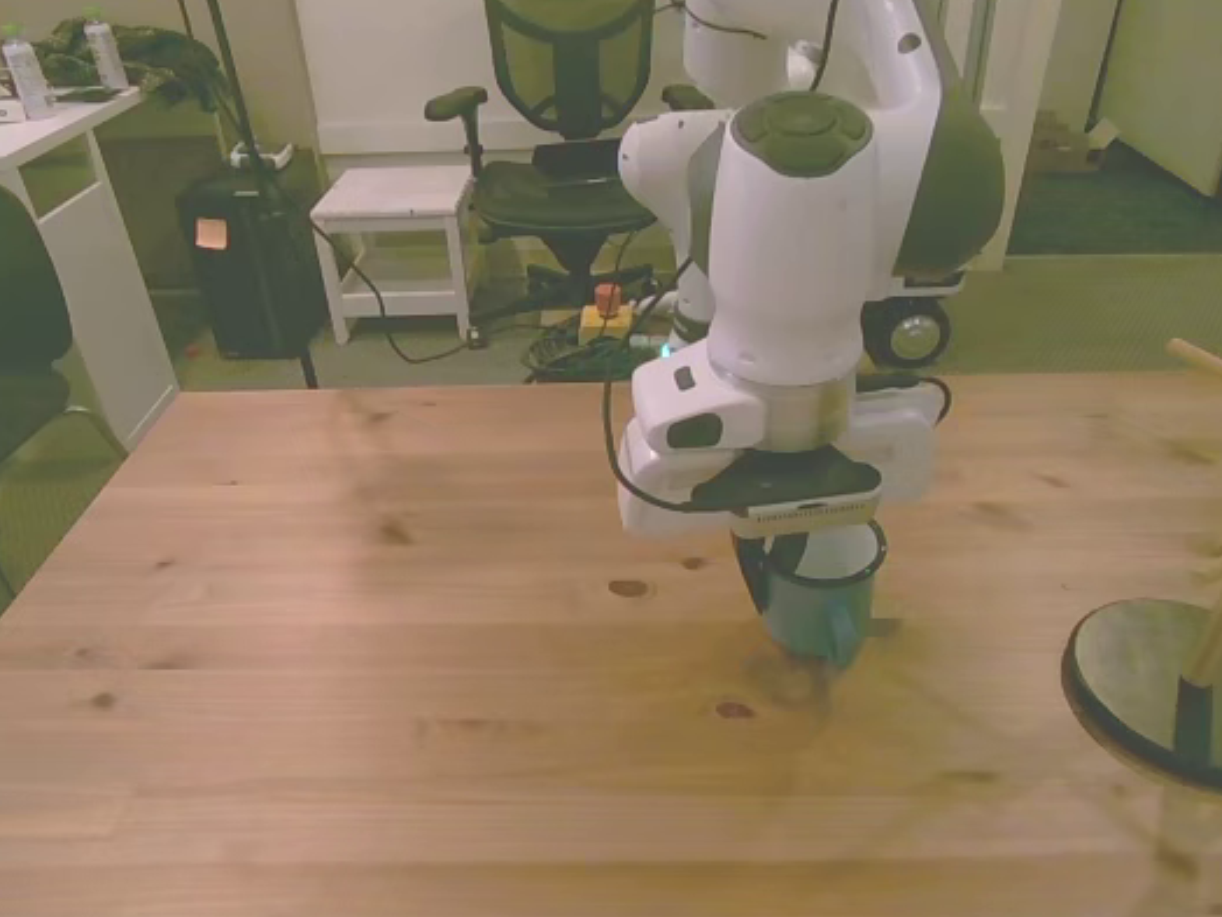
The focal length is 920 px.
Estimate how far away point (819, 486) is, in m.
0.575
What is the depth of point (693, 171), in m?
0.532
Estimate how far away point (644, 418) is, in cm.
53.0
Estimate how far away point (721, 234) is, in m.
0.470
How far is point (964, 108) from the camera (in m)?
0.526
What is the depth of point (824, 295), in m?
0.460
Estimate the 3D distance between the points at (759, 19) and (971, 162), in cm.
22.4
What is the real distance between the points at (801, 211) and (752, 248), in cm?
3.1
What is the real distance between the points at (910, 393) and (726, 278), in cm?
15.7
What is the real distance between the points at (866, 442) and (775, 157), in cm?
19.9
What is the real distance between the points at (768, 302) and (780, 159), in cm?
7.0
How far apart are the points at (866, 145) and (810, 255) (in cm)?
5.7
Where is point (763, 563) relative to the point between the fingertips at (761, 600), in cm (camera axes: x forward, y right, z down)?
-3.9, -0.6, -3.2
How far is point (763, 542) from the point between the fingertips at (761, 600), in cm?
7.1
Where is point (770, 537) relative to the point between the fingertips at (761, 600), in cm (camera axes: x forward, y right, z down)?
-5.4, -0.4, -5.1
